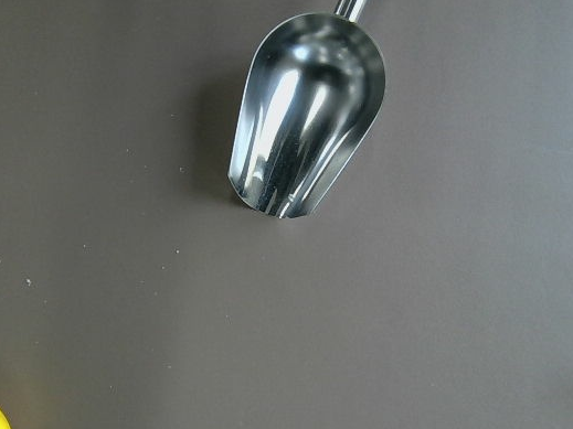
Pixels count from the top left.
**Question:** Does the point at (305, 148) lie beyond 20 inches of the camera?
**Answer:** no

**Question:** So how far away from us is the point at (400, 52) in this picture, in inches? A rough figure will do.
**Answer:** 16 inches

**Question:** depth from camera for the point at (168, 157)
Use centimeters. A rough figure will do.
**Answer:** 39 centimeters

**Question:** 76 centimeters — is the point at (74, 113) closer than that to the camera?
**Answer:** yes

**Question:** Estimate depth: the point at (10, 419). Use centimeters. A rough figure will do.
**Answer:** 37 centimeters

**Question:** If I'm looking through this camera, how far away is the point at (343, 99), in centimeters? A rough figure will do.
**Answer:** 38 centimeters

